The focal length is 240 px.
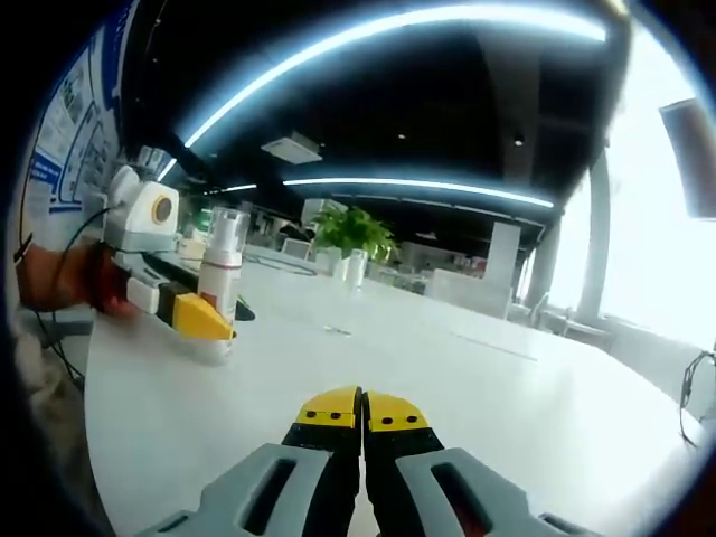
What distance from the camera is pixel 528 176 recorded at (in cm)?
258.4

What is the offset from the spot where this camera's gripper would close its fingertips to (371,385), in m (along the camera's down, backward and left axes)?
(0.047, -0.081, 0.008)

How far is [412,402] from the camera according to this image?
0.189 metres

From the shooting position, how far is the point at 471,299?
43.52 inches

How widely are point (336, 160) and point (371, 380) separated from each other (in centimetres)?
424.7

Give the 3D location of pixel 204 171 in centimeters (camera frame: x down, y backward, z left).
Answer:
(-248.5, -418.5, 385.1)

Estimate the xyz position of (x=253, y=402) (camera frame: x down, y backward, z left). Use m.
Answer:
(0.087, -0.136, 0.080)

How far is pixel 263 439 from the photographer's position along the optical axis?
10.5cm

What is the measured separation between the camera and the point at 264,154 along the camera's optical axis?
384.2 centimetres

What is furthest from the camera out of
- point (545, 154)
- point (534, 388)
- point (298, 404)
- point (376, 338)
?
point (545, 154)

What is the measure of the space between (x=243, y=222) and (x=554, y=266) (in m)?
4.161

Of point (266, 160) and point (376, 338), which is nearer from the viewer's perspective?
point (376, 338)

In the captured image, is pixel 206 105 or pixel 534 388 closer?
pixel 534 388

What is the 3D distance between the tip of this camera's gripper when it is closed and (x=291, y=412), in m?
0.076

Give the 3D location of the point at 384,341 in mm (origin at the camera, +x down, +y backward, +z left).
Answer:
(97, -350, -24)

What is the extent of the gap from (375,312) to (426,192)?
418.4 cm

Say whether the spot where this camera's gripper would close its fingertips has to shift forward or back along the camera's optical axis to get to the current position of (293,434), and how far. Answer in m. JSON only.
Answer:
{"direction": "back", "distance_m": 0.064}

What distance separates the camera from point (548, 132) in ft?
5.344

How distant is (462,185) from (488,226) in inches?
66.81

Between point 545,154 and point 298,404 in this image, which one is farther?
point 545,154

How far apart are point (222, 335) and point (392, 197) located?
489.1 centimetres

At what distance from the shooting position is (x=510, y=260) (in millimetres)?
4128

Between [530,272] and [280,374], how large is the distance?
543.9 centimetres

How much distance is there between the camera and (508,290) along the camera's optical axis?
1023mm

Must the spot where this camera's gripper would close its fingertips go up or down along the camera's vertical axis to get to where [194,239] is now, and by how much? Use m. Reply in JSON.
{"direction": "up", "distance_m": 0.173}

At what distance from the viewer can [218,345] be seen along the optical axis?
0.531 ft

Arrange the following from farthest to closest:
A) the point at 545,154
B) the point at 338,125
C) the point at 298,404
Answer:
the point at 338,125, the point at 545,154, the point at 298,404
